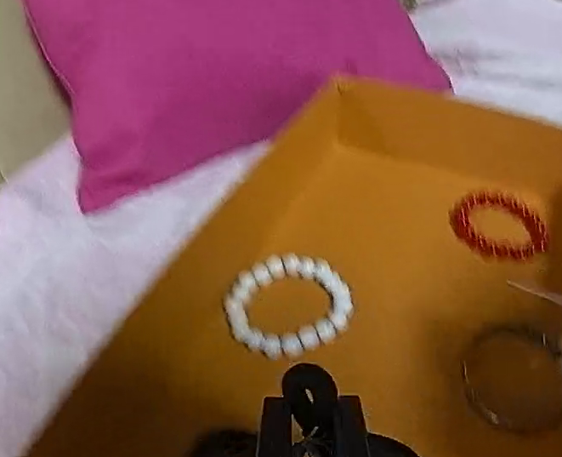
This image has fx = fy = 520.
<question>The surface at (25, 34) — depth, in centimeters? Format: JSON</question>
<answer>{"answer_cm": 37.9}</answer>
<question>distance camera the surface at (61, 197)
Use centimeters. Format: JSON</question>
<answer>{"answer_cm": 36.3}</answer>
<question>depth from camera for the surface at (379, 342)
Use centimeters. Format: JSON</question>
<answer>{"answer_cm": 25.4}</answer>
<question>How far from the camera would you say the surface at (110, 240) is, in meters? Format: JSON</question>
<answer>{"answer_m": 0.336}</answer>
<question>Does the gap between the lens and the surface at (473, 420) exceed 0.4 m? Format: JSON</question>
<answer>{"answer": false}</answer>
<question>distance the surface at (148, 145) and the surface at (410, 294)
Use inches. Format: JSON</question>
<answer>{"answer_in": 8.0}</answer>
